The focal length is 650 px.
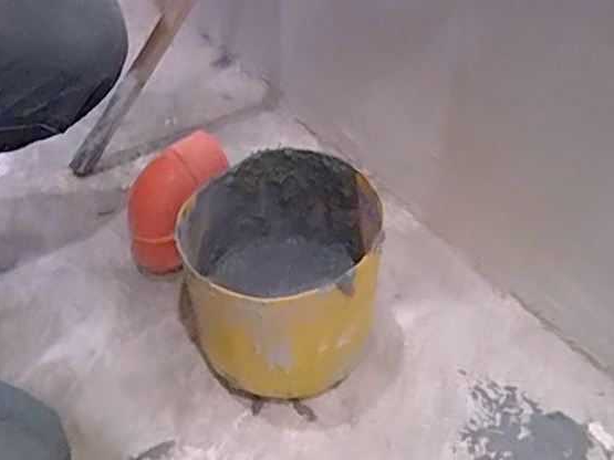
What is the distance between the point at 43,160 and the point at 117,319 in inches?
10.31

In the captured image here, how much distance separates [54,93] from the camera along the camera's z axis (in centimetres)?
47.7

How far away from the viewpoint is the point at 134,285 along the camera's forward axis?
664mm

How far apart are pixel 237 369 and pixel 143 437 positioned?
0.104 meters

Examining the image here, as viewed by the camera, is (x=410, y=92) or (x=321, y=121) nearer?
(x=410, y=92)

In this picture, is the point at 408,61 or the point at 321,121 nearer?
the point at 408,61

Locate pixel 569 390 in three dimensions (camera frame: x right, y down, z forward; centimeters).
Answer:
(24.1, 14.8, 59.3)

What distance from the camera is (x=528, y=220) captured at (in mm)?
673

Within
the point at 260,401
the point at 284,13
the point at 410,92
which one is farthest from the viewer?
the point at 284,13

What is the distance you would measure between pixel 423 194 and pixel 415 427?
28.4 centimetres

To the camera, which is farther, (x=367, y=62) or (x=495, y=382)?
(x=367, y=62)

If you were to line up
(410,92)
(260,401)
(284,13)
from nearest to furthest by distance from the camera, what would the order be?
(260,401) → (410,92) → (284,13)

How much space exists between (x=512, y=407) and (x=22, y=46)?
498 mm

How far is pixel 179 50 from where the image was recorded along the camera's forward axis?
975 mm

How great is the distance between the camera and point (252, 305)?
18.19 inches

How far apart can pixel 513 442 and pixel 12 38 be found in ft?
1.678

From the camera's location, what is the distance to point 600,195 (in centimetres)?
57.3

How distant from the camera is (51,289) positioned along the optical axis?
2.160ft

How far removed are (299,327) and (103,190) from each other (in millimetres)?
383

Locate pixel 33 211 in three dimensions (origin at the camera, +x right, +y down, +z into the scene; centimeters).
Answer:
(-30.8, -2.1, 73.8)

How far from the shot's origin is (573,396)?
0.589m

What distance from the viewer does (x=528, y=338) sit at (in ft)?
2.054

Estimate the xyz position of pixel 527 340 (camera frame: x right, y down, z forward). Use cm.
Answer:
(21.3, 10.7, 62.5)
